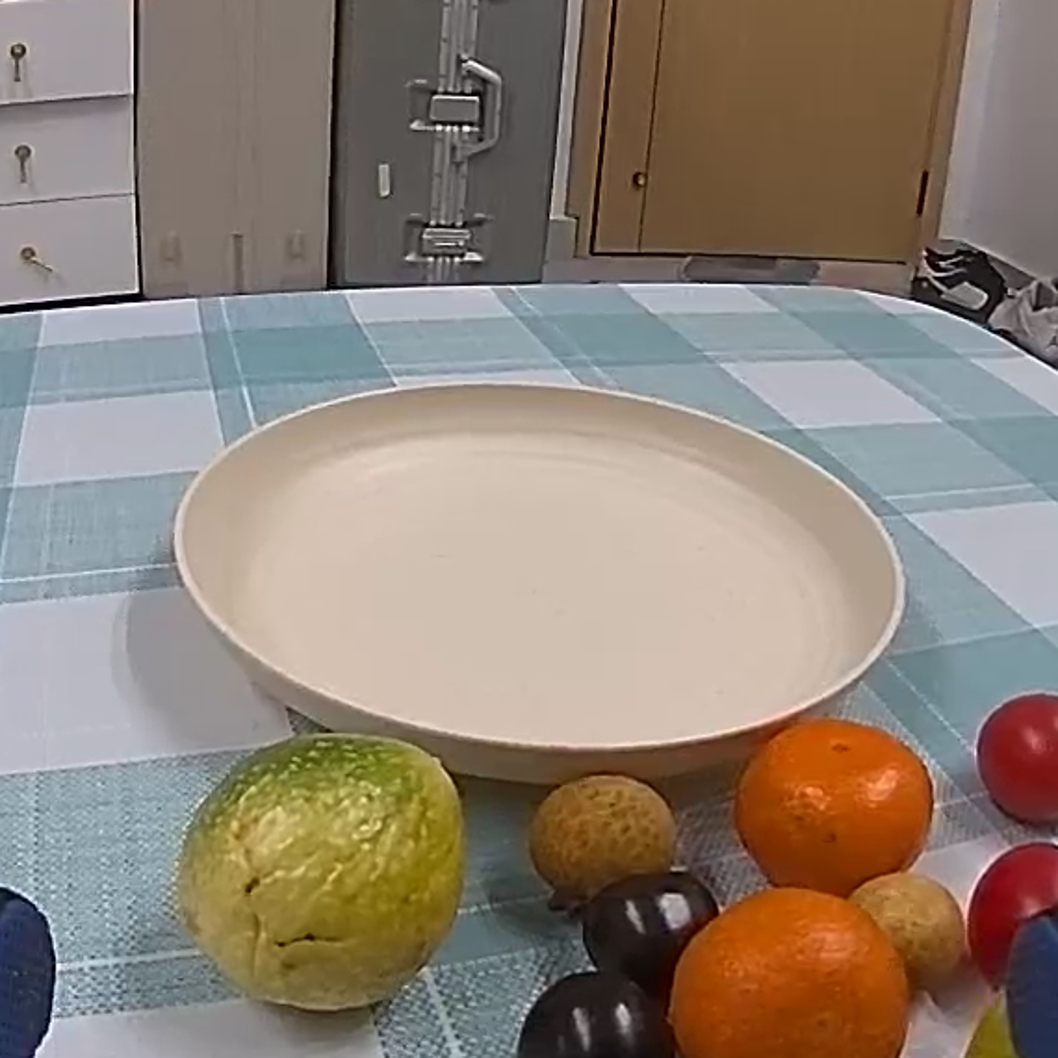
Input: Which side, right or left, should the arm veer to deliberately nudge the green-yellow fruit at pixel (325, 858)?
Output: left
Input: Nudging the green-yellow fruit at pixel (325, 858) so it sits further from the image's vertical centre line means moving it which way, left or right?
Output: left
